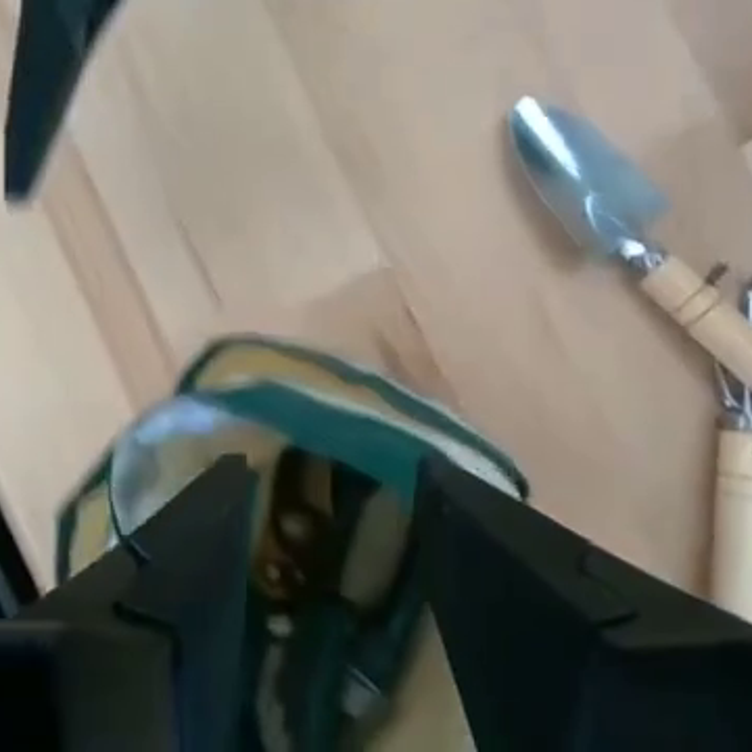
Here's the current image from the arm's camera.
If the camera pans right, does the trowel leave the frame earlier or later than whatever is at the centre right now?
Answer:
later
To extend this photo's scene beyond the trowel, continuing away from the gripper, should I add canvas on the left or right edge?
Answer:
right
